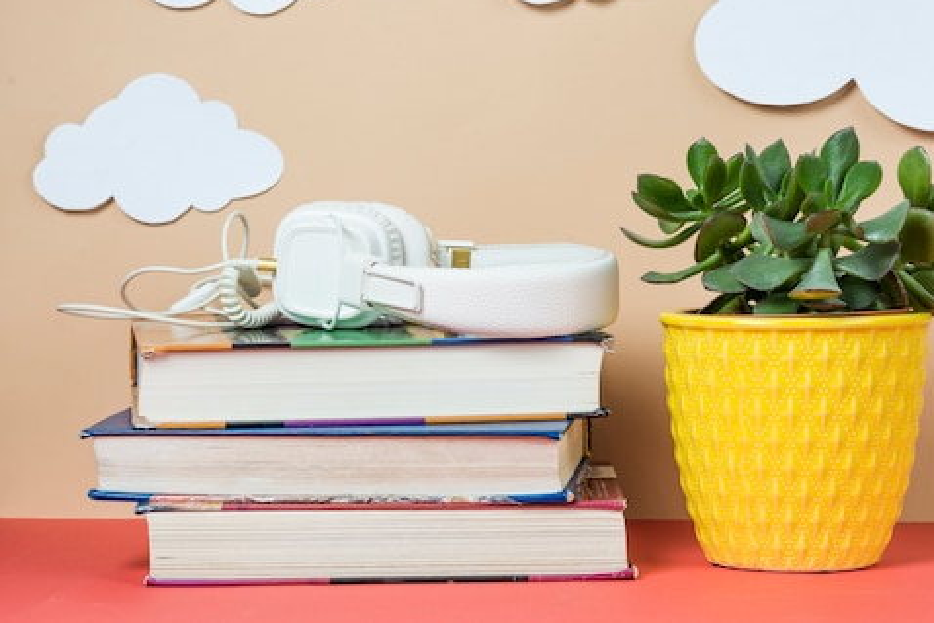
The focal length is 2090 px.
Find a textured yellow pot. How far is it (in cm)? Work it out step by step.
Pixel: (796, 434)
Edges: (782, 571), (807, 319)
Apparent size = √((807 - 782)² + (571 - 319)²) = 253 px
Actual size ≈ 11.1 cm
Distance = focal length × actual size / apparent size = 2090 × 11.1 / 253 = 91.7 cm
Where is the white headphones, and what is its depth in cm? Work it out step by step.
Pixel: (399, 280)
Edges: (59, 307), (618, 284)
Apparent size = √((618 - 59)² + (307 - 284)²) = 559 px
Actual size ≈ 25.1 cm
Distance = focal length × actual size / apparent size = 2090 × 25.1 / 559 = 93.8 cm
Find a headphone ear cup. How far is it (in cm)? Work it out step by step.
Pixel: (333, 254)
Edges: (274, 295), (413, 217)
Apparent size = √((413 - 274)² + (295 - 217)²) = 159 px
Actual size ≈ 7.2 cm
Distance = focal length × actual size / apparent size = 2090 × 7.2 / 159 = 94.6 cm
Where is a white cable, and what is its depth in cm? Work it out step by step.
Pixel: (202, 293)
Edges: (61, 313), (268, 278)
Apparent size = √((268 - 61)² + (313 - 278)²) = 210 px
Actual size ≈ 9.8 cm
Distance = focal length × actual size / apparent size = 2090 × 9.8 / 210 = 97.5 cm
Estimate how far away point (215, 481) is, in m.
0.910
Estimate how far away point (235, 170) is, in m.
1.094
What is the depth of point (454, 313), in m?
0.908
